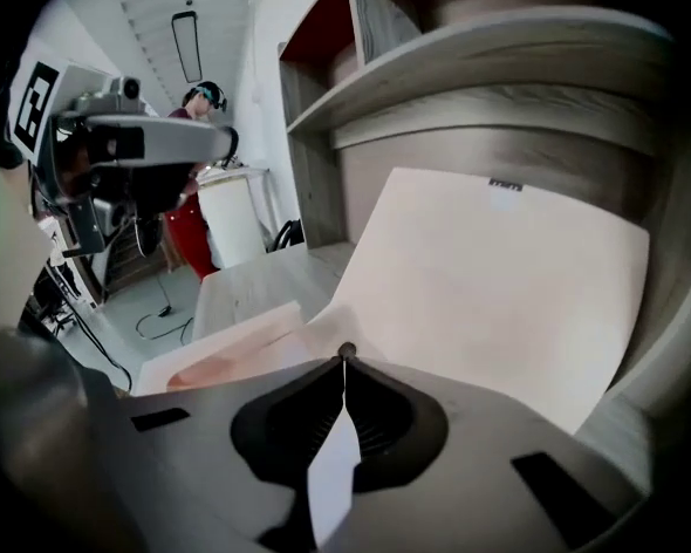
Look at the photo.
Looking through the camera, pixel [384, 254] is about 23.8 cm away.
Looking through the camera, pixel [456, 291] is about 16.5 cm away.
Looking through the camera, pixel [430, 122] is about 20.6 cm away.
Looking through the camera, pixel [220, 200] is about 82.3 cm away.
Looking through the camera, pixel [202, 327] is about 27.5 cm away.
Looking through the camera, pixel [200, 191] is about 73.0 cm away.
